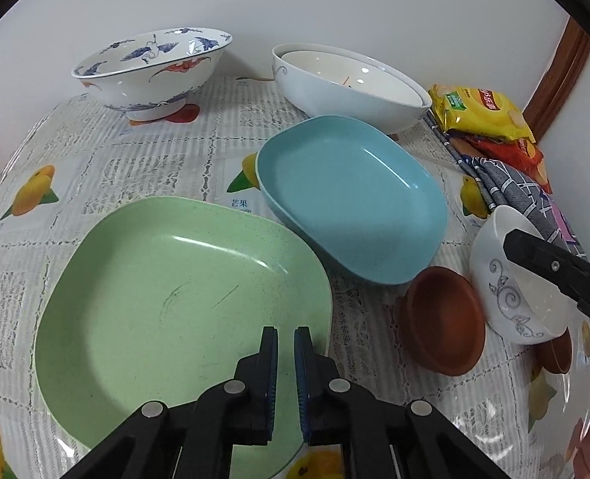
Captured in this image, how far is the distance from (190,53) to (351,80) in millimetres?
226

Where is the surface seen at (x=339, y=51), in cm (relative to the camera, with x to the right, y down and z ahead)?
(6.8, -28.0, 31.6)

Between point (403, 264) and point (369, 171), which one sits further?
point (369, 171)

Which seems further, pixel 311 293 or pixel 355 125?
pixel 355 125

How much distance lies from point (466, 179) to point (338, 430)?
13.00 inches

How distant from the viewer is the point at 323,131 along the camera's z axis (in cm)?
21.9

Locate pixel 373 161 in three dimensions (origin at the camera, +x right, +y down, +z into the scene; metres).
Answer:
(0.072, -0.073, 0.229)

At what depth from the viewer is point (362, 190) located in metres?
0.213

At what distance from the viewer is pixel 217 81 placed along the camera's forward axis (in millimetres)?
315

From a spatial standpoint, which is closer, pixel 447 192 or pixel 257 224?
pixel 257 224

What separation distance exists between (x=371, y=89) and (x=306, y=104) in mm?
155

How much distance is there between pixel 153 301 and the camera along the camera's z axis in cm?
13.1

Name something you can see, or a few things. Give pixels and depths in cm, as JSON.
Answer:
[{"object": "blue-and-white footed bowl", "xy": [151, 72], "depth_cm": 16.7}, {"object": "green square plate", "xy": [168, 313], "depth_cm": 13.0}, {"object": "blue square dish", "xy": [354, 197], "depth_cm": 20.8}]

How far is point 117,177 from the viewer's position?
7.28 inches

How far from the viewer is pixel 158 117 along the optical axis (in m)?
0.244

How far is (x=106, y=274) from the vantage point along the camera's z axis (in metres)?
0.128

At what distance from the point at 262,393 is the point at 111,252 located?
0.407 ft

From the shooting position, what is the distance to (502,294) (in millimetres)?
138
